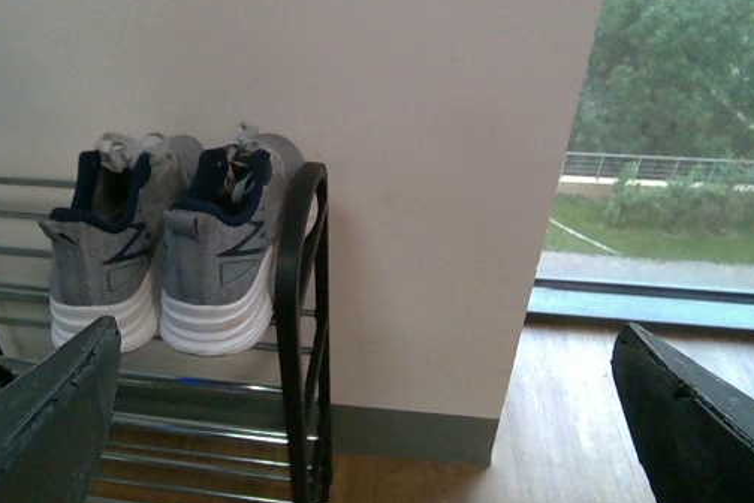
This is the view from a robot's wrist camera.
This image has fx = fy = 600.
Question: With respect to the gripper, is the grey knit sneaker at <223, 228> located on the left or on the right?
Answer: Left.

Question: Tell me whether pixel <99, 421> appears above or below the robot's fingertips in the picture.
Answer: Below.

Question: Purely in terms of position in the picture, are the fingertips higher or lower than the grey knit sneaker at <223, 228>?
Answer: Lower.

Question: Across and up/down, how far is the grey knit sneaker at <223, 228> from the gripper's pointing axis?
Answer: Left 76 mm / down 154 mm.

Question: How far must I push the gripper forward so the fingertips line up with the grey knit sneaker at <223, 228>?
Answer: 278 mm.

